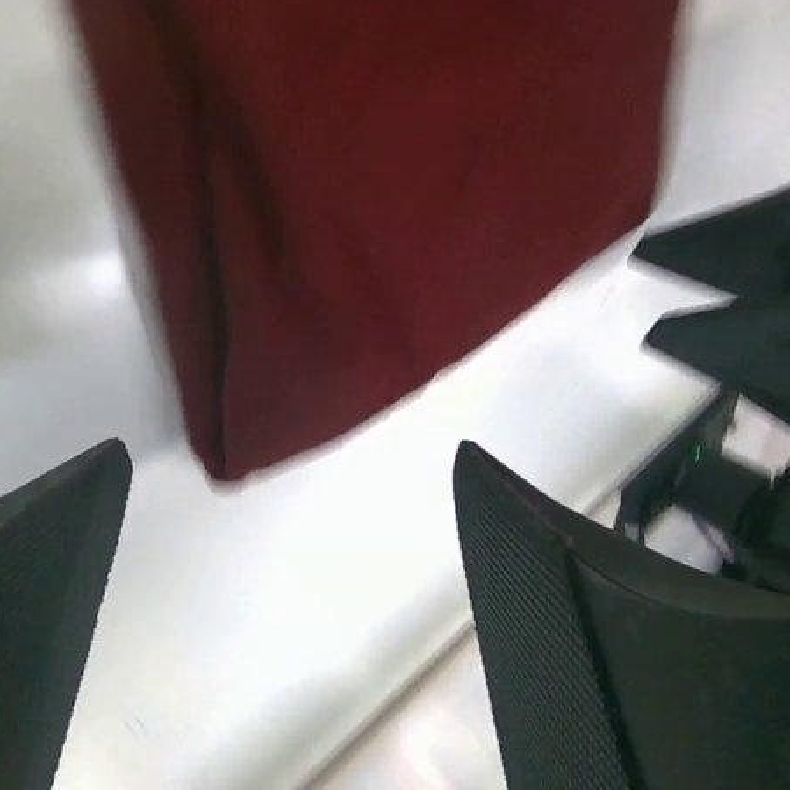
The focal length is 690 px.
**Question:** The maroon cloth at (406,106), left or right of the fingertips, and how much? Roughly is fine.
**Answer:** 30 mm right

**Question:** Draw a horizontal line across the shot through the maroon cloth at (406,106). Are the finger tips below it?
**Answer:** yes

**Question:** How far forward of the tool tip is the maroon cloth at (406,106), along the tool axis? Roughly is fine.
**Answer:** 90 mm

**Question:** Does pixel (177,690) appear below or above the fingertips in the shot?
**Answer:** below

